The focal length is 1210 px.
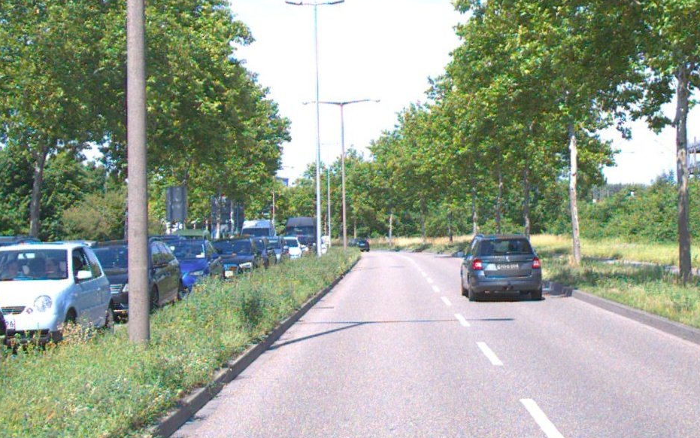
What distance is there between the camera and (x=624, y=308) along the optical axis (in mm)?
22100

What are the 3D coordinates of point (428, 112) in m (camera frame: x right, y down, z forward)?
(4.60, -5.93, 71.10)

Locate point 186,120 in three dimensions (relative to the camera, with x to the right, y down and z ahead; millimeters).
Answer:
(-7012, -4010, 52803)

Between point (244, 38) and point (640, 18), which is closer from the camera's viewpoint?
point (640, 18)

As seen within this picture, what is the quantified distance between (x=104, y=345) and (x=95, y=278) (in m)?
5.28

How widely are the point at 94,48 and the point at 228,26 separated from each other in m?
12.3

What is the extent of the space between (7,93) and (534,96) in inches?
689

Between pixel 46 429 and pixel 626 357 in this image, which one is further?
pixel 626 357

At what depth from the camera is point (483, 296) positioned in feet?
87.5

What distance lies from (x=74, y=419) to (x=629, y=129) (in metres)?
36.6

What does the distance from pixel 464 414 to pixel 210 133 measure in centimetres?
4492

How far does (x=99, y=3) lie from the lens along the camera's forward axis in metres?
43.3

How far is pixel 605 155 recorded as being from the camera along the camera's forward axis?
55902 millimetres

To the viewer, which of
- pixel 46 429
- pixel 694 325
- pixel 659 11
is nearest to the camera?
pixel 46 429

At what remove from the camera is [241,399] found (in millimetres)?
11287

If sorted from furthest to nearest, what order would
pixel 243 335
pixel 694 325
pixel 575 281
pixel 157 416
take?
pixel 575 281 → pixel 694 325 → pixel 243 335 → pixel 157 416

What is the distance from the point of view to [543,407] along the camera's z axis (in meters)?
10.4

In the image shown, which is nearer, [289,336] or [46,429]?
[46,429]

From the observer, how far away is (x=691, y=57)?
25121mm

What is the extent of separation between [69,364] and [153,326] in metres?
4.33

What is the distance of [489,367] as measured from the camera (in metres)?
13.4

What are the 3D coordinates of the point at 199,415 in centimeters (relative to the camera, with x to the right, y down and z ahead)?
(-128, 159, 1040)

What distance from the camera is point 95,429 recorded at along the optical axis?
7631 millimetres
